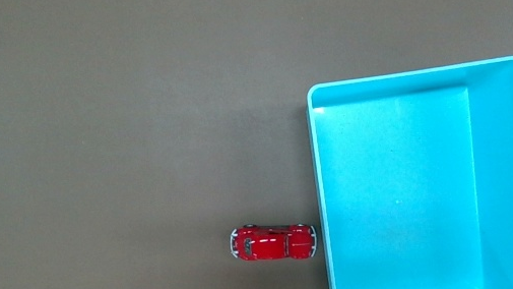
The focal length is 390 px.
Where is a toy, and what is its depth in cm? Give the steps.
Position in the image: (254, 242)
Opposite edges: (231, 242), (315, 242)
Size in the image = 315 - 231 = 84 px
Actual size ≈ 11.3 cm
Distance from the camera = focal length · actual size / size in the image = 390 · 11.3 / 84 = 52.5 cm
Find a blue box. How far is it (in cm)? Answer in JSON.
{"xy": [421, 151], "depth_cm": 53.7}
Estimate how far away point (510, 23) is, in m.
0.520
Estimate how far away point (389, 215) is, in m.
0.547
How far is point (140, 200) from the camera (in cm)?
54.4
